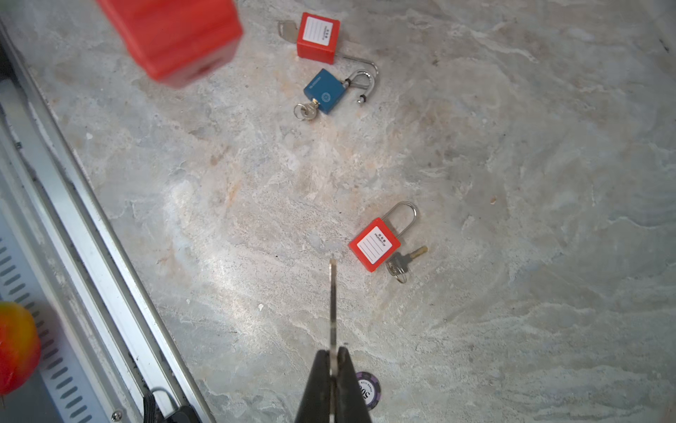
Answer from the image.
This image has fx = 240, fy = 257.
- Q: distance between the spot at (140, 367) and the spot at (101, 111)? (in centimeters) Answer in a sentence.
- Going straight from the spot at (140, 367) to the spot at (101, 111) covers 28.4 cm.
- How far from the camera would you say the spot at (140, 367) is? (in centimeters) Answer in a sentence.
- Looking through the camera, the spot at (140, 367) is about 26.6 cm away.
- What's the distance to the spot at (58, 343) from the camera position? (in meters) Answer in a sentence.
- The spot at (58, 343) is at a depth of 0.262 m.
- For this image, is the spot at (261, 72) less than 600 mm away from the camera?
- yes
